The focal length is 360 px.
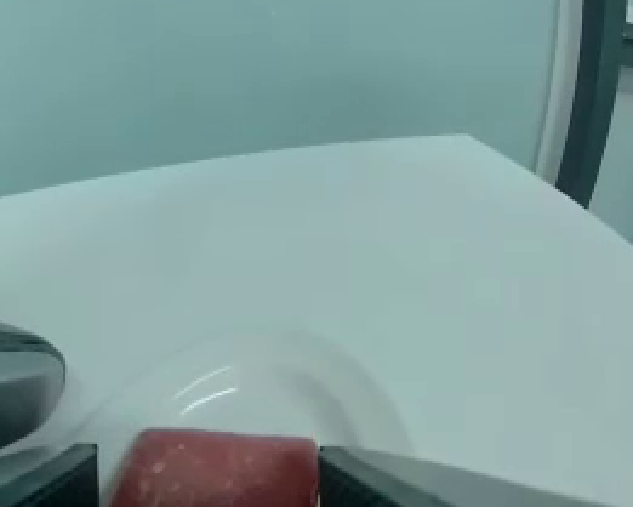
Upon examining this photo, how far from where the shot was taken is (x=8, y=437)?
7.3cm

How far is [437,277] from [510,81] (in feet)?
2.682

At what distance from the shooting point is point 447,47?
75.4cm

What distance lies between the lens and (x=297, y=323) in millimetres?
205

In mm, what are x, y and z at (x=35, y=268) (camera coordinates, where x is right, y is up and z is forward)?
(-224, -9, 238)

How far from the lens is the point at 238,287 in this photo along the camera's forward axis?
230mm

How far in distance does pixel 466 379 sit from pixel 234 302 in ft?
0.441

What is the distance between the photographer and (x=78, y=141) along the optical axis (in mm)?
645

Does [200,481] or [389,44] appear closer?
[200,481]

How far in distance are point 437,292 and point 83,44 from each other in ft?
2.384

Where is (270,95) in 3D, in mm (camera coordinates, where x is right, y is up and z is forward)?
(-81, 318, 716)

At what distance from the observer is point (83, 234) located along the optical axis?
0.915 feet

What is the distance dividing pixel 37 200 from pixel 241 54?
1.605 feet

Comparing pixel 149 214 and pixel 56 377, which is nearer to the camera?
pixel 56 377

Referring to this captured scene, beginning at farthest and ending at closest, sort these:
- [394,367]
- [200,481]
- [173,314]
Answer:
[173,314], [394,367], [200,481]

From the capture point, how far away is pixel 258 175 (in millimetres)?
361

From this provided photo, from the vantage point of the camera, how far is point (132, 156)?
69.8 centimetres
